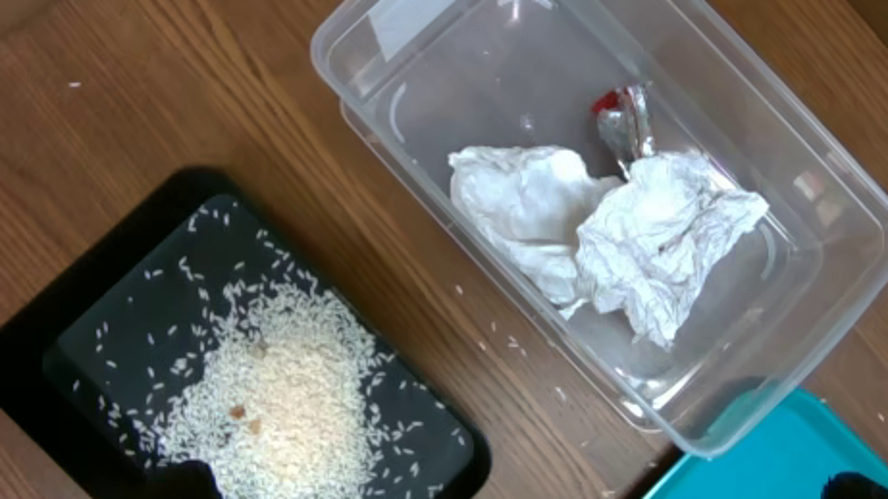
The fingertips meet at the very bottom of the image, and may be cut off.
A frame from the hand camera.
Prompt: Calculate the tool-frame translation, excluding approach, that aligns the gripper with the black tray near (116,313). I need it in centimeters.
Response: left: 26.5; down: 12.8

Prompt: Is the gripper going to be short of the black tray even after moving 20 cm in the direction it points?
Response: Yes

